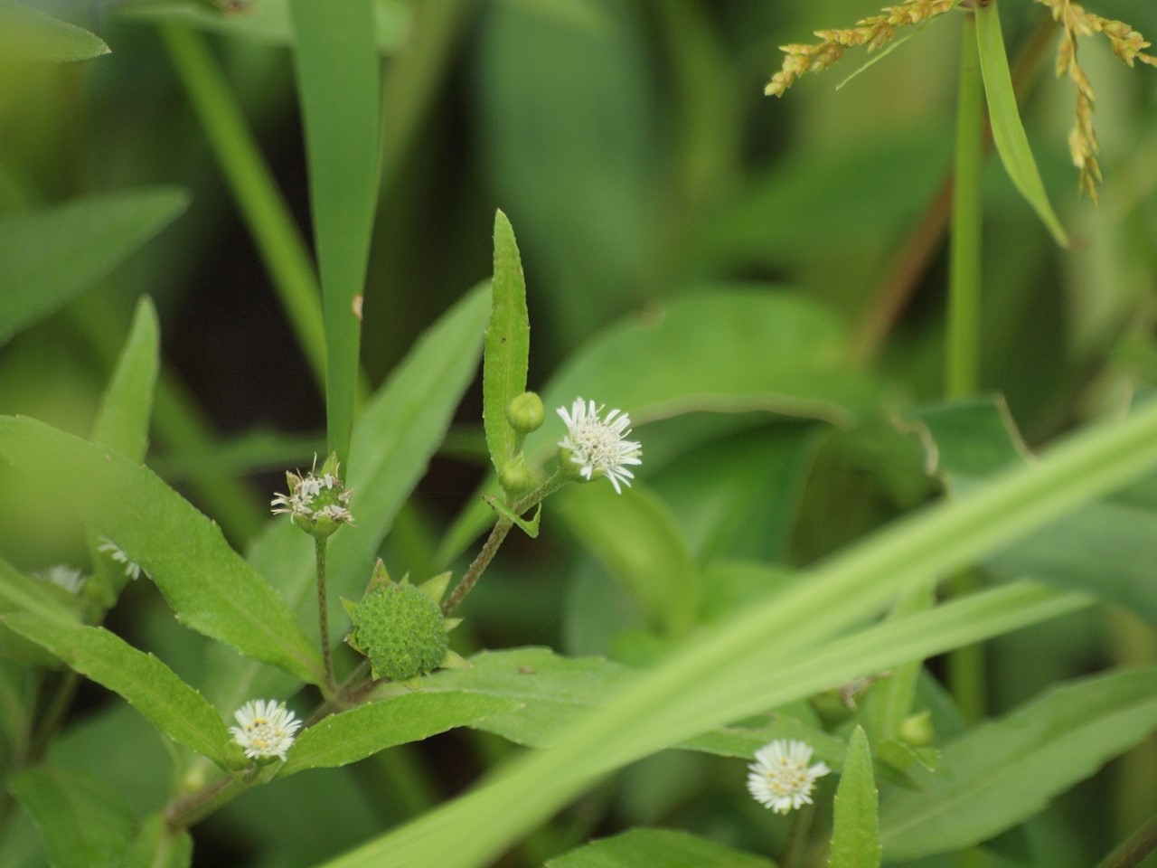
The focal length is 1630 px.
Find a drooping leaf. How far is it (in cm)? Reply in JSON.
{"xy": [372, 486], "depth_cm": 16.3}
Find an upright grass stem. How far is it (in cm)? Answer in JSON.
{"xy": [967, 311], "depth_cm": 18.8}
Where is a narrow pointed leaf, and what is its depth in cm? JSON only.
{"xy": [503, 343], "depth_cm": 14.2}
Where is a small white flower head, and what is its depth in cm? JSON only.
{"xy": [598, 443], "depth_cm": 14.2}
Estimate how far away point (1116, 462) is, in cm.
12.1
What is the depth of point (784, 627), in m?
0.118
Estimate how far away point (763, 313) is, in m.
0.267
